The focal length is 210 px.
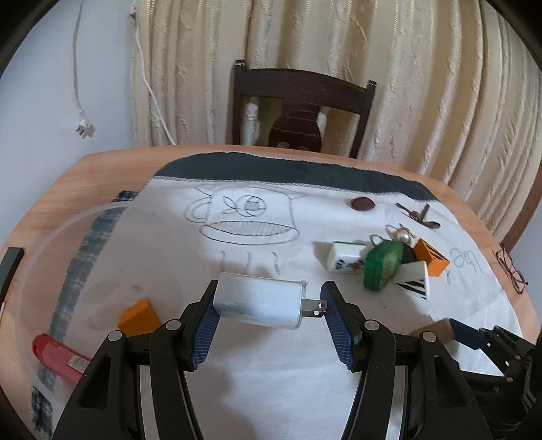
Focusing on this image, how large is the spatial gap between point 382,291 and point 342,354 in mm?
143

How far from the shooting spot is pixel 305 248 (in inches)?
8.81

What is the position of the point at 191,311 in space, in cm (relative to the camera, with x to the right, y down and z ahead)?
(-3.6, 3.7, 8.5)

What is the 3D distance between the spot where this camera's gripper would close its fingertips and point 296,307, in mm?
41

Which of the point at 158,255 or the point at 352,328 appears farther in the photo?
the point at 158,255

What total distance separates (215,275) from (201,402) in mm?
114

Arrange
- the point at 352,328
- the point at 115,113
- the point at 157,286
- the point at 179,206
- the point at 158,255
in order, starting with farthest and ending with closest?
1. the point at 115,113
2. the point at 179,206
3. the point at 158,255
4. the point at 157,286
5. the point at 352,328

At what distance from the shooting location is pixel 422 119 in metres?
0.527

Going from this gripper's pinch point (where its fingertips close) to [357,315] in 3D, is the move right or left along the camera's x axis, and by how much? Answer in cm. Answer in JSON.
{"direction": "right", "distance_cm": 4.0}

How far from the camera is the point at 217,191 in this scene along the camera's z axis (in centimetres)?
27.8

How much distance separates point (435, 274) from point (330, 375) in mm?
195

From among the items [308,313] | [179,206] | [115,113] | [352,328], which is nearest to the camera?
[352,328]

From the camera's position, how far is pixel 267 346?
14.2cm

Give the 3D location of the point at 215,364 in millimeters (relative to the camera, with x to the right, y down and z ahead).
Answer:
(-41, 98, 125)

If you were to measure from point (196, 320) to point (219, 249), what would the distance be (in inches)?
5.24

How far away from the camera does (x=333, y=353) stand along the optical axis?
139 mm

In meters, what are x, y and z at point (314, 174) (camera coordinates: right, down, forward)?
(0.077, -0.099, 0.353)

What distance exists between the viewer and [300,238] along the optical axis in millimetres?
235

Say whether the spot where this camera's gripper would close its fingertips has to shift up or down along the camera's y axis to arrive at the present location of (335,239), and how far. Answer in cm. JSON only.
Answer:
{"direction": "up", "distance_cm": 2.3}

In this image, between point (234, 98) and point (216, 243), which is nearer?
point (216, 243)

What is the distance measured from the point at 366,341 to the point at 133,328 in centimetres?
14.2

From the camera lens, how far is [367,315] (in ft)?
0.550

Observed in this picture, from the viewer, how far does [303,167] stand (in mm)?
366

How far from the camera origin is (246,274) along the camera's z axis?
0.628 ft

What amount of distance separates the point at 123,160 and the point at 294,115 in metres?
0.461

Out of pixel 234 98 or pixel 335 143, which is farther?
pixel 335 143

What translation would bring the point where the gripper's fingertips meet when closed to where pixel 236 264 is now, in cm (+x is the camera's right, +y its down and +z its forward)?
(-3.3, -0.1, 6.8)
